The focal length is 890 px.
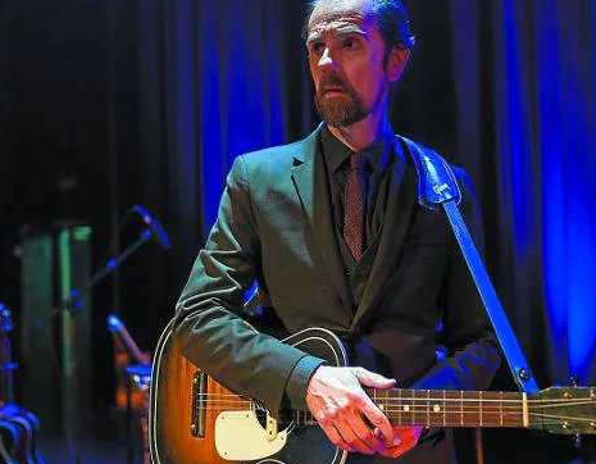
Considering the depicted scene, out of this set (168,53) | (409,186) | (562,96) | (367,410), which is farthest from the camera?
(168,53)

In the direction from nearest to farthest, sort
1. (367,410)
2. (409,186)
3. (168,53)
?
(367,410), (409,186), (168,53)

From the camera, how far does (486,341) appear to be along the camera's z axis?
2.13 meters

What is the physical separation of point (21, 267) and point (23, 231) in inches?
9.7

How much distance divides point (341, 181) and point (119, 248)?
3.93 m

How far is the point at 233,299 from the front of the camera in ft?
7.22

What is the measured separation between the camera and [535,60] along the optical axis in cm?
482

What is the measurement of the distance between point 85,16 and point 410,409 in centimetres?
476

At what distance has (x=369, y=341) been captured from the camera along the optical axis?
2.06 metres

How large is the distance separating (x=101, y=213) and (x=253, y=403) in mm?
4042

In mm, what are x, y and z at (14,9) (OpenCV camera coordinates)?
(-1927, -1513, 6086)

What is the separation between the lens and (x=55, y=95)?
605 centimetres

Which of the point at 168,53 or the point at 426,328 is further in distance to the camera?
the point at 168,53

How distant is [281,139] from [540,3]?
164 centimetres

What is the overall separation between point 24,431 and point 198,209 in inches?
65.3

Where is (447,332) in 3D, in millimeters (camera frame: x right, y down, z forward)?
(375, 252, 2236)

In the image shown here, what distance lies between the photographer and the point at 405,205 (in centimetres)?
216

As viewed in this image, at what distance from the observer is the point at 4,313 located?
17.9ft

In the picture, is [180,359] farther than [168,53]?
No

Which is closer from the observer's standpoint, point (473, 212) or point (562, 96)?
point (473, 212)

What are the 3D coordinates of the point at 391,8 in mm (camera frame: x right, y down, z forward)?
(241, -575, 2296)

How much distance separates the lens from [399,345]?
6.77ft

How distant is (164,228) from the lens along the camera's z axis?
5636mm
